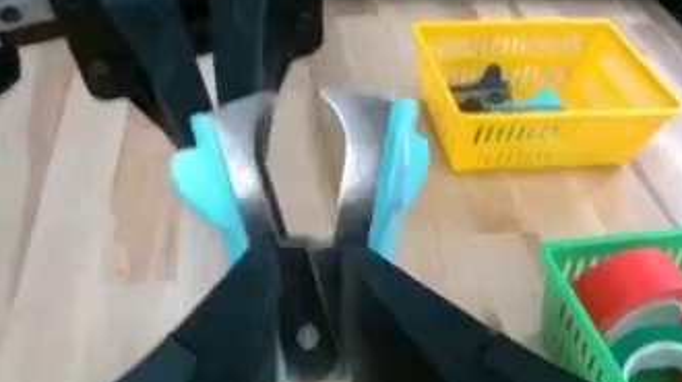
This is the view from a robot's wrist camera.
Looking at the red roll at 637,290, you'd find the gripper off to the left in this shot.
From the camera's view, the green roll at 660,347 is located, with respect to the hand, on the right.
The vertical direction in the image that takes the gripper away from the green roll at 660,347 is up.
